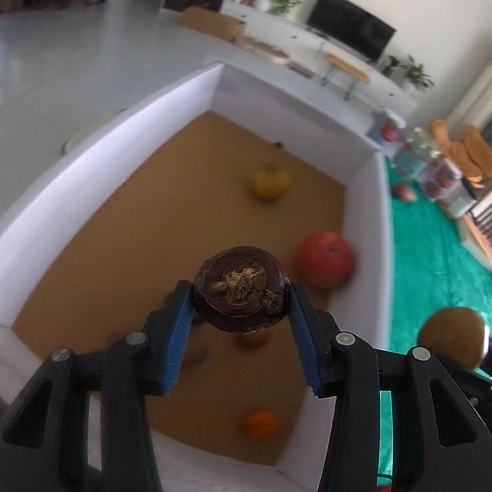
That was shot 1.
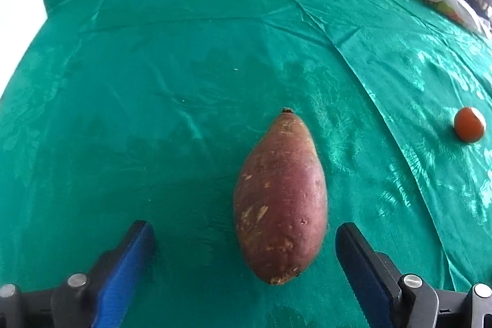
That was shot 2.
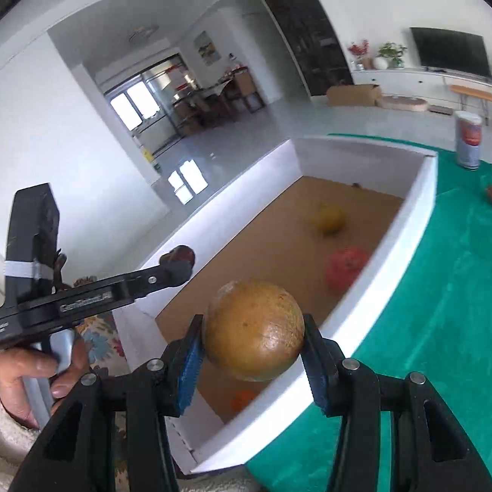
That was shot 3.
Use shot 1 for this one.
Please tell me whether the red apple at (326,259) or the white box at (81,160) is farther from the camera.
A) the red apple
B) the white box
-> A
